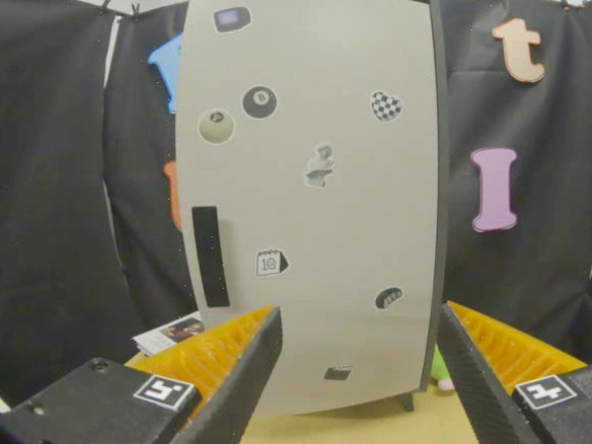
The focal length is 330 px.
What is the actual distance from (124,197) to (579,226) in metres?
1.567

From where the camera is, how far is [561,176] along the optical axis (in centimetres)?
82.9

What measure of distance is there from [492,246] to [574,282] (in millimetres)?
391

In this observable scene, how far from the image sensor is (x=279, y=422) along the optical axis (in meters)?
0.608

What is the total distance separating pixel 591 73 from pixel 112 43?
1.779m

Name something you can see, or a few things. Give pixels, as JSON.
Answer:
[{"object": "shoe cabinet", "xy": [312, 199]}, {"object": "dark vertical handle strip", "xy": [209, 256]}]

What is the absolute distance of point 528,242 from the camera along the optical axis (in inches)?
36.17

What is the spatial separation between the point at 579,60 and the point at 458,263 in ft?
3.127

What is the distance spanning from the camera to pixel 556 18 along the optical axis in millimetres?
679

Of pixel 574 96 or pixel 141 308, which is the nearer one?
pixel 574 96

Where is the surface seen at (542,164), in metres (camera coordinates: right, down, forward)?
(0.795, -0.200, 0.848)

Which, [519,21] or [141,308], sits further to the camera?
[141,308]

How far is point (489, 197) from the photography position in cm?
93.2

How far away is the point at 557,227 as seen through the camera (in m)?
0.870

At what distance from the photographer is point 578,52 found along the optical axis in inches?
26.84

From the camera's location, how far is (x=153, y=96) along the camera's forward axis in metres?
1.033

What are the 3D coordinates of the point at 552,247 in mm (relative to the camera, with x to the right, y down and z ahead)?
(865, 128, 889)
